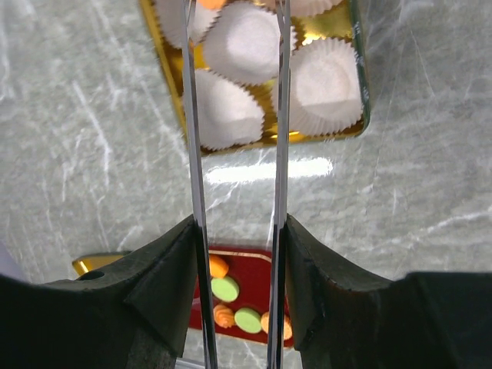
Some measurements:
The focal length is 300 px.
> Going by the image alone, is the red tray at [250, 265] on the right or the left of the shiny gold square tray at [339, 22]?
left
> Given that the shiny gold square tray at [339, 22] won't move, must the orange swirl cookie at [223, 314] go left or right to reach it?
right
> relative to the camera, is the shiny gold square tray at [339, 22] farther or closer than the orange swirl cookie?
closer
